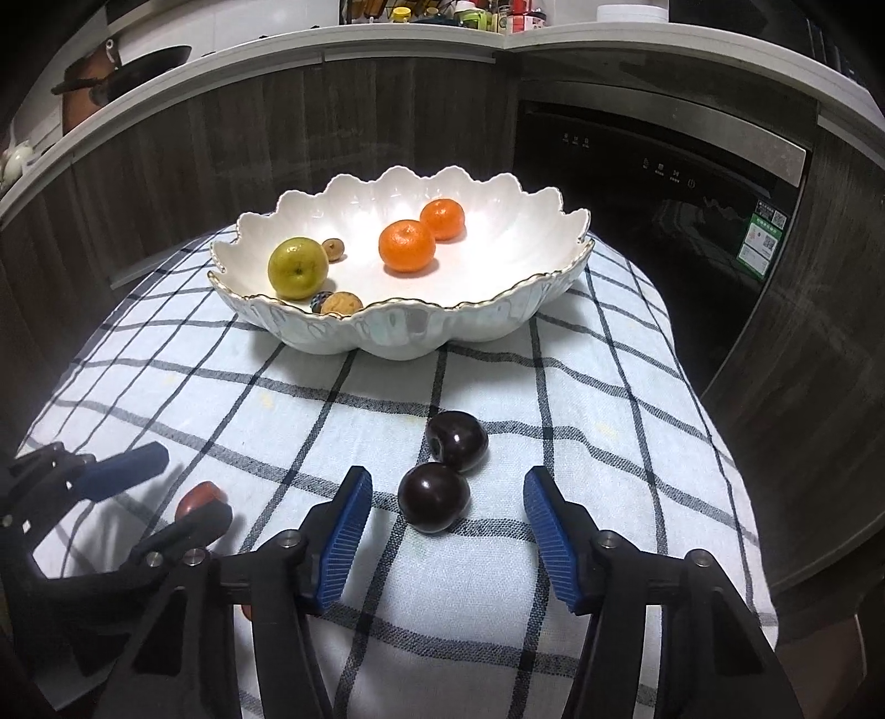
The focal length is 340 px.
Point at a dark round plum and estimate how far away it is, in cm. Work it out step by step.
Location: (431, 495)
Endpoints: (404, 475), (457, 516)
Apparent size = sqrt((457 - 404)^2 + (516 - 475)^2) = 67 px
Actual size ≈ 2.6 cm
Distance = focal length * actual size / apparent size = 340 * 2.6 / 67 = 13.2 cm
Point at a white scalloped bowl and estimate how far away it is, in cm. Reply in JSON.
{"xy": [520, 253], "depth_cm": 27.3}
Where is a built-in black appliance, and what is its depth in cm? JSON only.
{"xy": [698, 218], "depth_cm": 31.1}
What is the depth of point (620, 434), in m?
0.161
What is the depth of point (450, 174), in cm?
31.8
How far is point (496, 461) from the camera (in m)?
0.155
